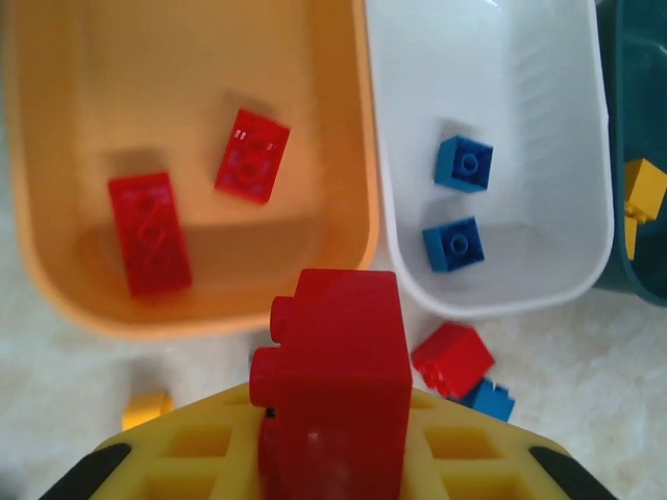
Are the camera and the red brick at column 339, row 375 separated by more than 70 millimetres?
No

Quick check: how far is pixel column 589, row 425 from pixel column 412, row 310? Reply in plain English.
Around 197 millimetres, point to point.

From where the camera stands, is the orange bin at column 63, row 281 or pixel column 186, row 129 closer? Reply in plain English.
Looks like the orange bin at column 63, row 281.

If I'm looking through this camera, how far away is pixel column 585, row 81? Reply in plain English.
The depth is 269 millimetres.

Between the red brick at column 339, row 375 and the orange bin at column 63, row 281, what's the distance? Reply in plain English.
Approximately 173 millimetres.

I want to know how far pixel column 452, row 474 is from the camera. Reply in plain English.
Depth: 57 millimetres.

